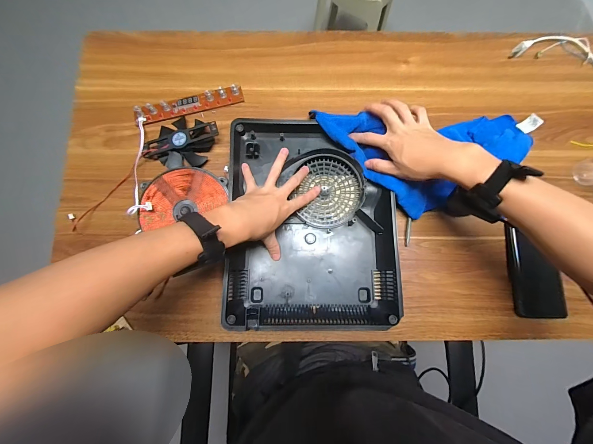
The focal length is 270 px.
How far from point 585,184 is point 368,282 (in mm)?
450

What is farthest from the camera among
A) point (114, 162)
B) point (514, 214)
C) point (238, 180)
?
point (114, 162)

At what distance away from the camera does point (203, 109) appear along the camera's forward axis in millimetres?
509

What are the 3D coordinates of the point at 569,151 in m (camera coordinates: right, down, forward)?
(0.513, -0.133, 0.507)

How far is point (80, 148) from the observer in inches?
19.42

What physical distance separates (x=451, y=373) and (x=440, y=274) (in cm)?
21.7

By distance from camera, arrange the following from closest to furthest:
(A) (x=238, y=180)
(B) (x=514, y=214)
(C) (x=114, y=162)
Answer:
(B) (x=514, y=214) < (A) (x=238, y=180) < (C) (x=114, y=162)

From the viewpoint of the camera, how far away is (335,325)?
44.4cm

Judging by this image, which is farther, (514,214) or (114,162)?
(114,162)

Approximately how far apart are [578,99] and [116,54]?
0.925 meters

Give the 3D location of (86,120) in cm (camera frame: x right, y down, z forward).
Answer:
(-38.4, -18.6, 49.2)

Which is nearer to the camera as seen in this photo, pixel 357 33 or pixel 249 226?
pixel 249 226

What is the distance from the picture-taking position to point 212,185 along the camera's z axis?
0.476 meters

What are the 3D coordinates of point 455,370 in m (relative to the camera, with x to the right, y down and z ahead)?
(0.308, 0.289, 0.524)

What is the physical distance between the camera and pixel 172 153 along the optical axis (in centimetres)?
48.3

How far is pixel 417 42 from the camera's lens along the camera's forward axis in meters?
0.543

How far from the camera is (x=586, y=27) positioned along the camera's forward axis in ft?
4.728

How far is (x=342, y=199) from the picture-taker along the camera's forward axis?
479mm

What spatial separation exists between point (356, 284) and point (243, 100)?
402 mm

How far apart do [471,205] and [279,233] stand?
29.4cm

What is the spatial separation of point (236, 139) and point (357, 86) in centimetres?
26.4

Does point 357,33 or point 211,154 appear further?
point 357,33

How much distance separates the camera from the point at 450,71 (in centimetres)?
54.2
